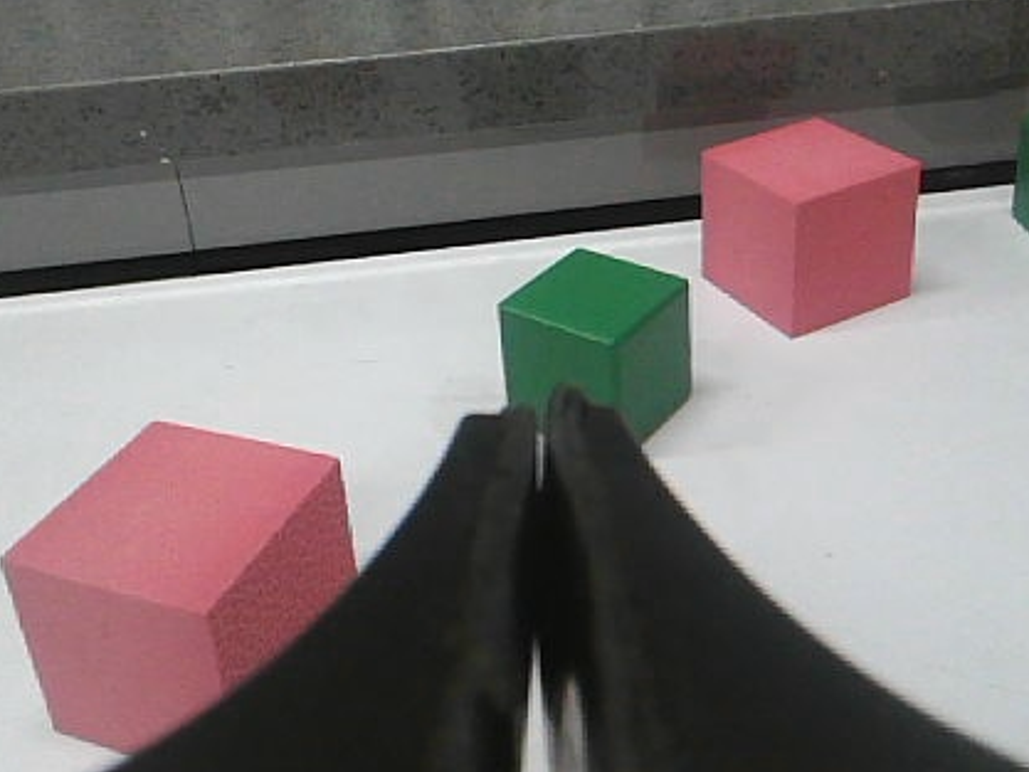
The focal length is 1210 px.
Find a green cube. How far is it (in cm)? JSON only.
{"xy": [598, 324], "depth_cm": 39.8}
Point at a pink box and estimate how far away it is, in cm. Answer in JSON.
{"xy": [193, 558], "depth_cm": 29.6}
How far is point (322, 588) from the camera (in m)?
0.325
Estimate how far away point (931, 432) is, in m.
0.411
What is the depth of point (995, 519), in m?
0.372
